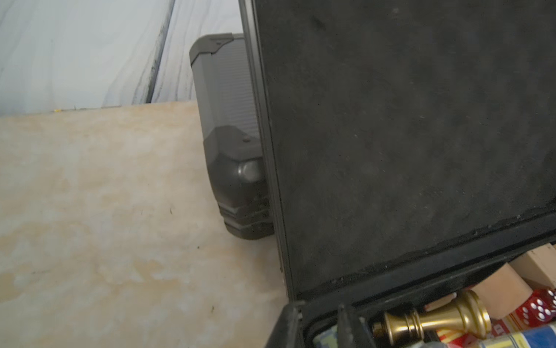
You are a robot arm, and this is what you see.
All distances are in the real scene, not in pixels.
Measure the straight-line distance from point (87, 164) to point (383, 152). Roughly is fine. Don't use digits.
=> Thirty-two centimetres.
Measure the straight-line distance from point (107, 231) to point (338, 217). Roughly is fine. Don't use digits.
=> Twenty-two centimetres.
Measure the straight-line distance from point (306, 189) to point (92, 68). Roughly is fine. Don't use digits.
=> Thirty-four centimetres.
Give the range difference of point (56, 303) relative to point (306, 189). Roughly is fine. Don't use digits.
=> Seven centimetres.
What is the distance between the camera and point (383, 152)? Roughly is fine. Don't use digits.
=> Fifteen centimetres.
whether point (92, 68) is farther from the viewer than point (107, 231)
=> Yes.
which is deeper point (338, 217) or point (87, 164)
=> Point (87, 164).
